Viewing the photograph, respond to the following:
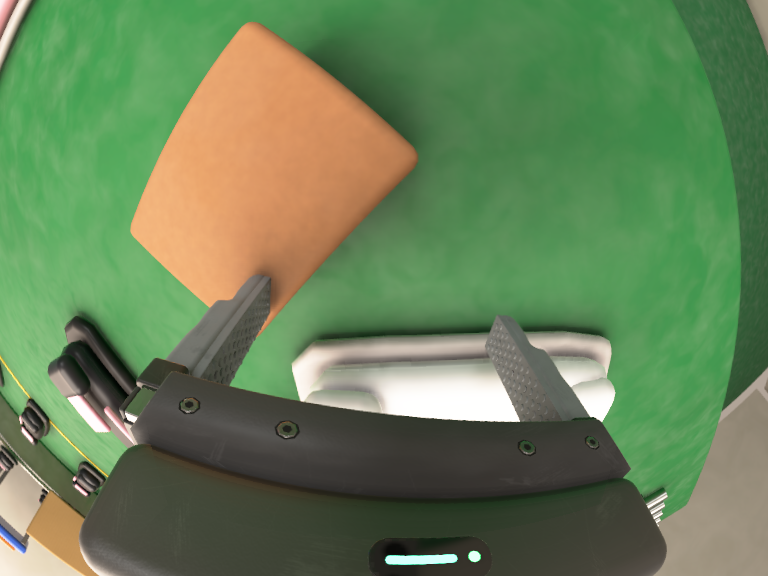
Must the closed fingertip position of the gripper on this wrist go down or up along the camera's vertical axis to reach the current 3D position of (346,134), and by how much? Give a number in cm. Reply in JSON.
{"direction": "up", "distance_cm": 7.2}

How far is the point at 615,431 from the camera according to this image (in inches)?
11.82

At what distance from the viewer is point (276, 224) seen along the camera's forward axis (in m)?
0.131

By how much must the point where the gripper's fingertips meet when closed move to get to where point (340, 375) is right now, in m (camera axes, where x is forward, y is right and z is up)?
(0.066, -0.031, -0.049)

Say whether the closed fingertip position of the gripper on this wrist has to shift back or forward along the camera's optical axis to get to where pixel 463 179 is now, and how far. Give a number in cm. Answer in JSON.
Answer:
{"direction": "forward", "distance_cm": 3.8}

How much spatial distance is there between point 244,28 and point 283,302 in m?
0.128

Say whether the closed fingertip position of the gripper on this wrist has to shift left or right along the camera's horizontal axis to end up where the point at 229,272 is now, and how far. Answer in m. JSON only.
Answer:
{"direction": "left", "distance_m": 0.075}

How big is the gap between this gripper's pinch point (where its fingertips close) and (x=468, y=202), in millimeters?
98

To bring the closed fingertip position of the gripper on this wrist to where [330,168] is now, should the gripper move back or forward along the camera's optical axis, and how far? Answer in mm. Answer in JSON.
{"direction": "back", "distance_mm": 33}

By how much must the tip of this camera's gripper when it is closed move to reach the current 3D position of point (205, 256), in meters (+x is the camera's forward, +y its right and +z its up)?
(-0.012, -0.088, 0.028)

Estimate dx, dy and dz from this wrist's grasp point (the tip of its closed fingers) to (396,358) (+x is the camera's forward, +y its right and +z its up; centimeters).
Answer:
(7.7, 0.9, -3.9)

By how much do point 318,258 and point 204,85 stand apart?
0.312 ft

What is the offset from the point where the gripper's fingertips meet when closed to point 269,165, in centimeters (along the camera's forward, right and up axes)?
(-3.3, -4.7, 6.3)

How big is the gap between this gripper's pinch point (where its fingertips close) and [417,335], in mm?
95

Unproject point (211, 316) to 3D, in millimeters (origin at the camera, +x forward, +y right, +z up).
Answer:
(102, -62, -10)

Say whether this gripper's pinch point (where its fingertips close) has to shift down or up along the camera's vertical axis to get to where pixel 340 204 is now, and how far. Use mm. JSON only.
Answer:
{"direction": "up", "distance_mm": 47}

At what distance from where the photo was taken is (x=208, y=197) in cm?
12.6

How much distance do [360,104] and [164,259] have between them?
0.125 m

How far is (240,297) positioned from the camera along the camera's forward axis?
0.119 meters

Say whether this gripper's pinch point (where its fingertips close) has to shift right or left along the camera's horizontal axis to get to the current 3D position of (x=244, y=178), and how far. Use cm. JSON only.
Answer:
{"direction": "left", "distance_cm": 6.0}
